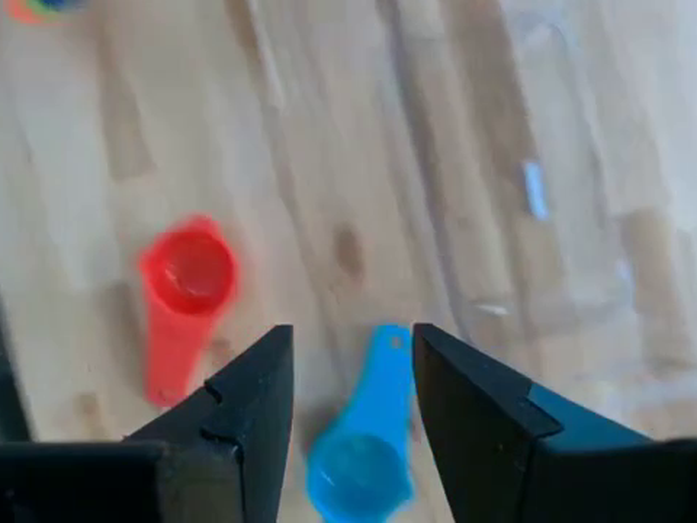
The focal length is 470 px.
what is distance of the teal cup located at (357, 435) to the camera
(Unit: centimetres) The z-distance from the camera to the teal cup located at (357, 435) is 30.6 centimetres.
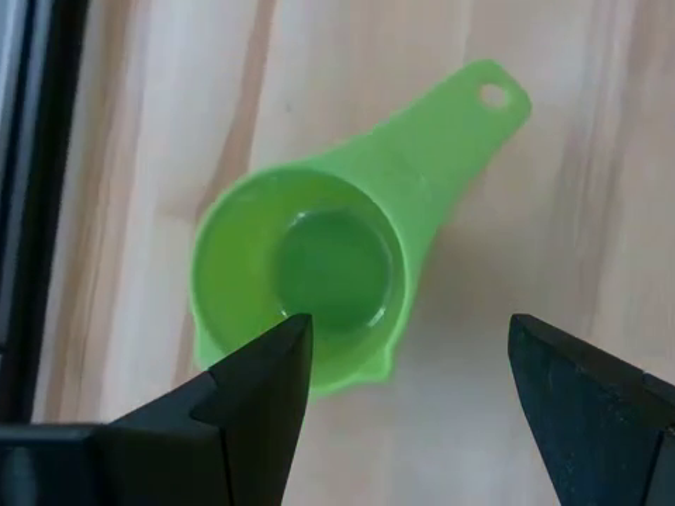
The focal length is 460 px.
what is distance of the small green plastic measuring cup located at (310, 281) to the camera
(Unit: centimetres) The z-distance from the camera to the small green plastic measuring cup located at (310, 281) is 20.2 centimetres.
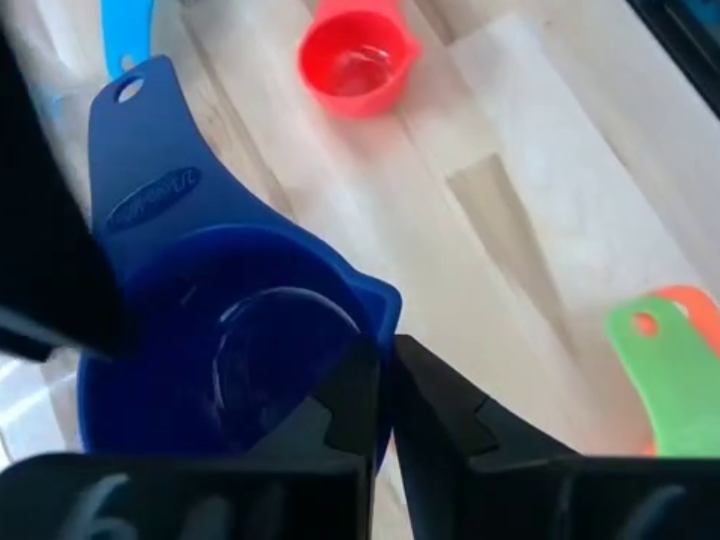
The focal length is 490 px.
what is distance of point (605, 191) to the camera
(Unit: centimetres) The z-distance from the camera to point (605, 191) is 25.6 centimetres.
